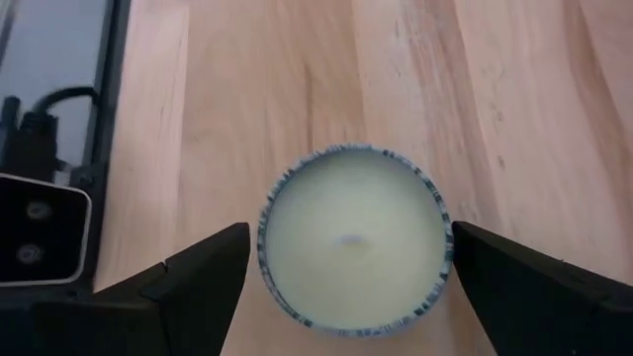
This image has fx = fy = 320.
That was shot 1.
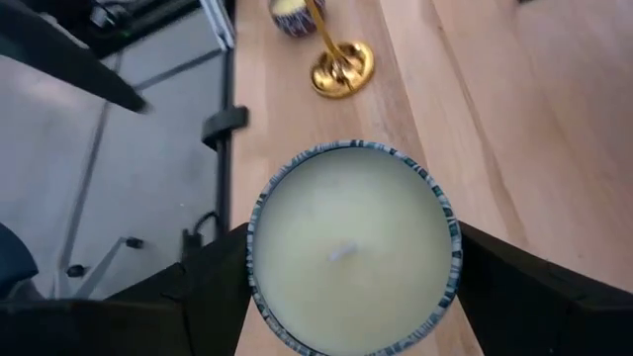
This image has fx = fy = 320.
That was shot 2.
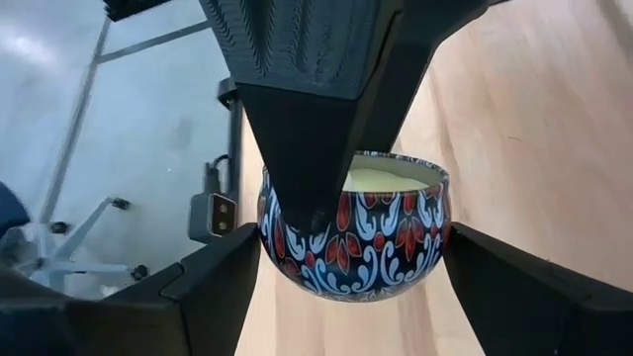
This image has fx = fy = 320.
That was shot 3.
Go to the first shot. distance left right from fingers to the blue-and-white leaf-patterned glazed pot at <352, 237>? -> right: 0.001 metres
